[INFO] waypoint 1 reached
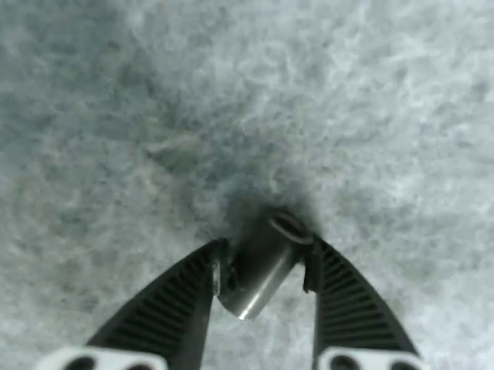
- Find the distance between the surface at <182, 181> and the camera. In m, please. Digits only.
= 0.113
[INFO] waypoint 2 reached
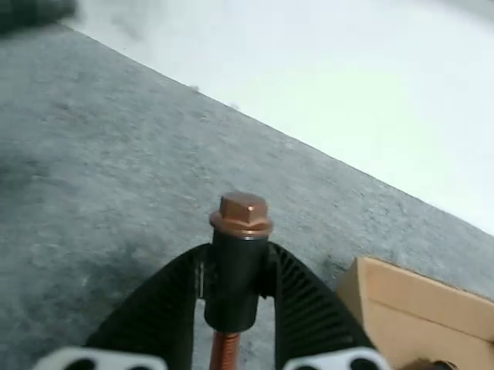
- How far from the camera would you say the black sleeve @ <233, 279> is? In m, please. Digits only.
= 0.116
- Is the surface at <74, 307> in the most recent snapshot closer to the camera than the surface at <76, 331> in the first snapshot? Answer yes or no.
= no
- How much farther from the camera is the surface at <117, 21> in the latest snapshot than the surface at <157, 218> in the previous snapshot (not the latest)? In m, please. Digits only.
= 0.357
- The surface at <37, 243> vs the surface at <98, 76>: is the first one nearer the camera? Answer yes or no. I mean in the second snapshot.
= yes
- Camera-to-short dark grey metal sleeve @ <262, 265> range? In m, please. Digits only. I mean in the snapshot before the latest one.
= 0.106
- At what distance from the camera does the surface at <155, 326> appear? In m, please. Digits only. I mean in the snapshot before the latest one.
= 0.084
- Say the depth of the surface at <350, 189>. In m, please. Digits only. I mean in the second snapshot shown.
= 0.404
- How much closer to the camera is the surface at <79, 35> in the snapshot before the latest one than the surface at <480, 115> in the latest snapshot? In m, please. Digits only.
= 0.273
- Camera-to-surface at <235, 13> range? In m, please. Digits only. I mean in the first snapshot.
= 0.096
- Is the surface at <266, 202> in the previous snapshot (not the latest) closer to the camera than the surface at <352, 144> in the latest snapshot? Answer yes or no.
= yes
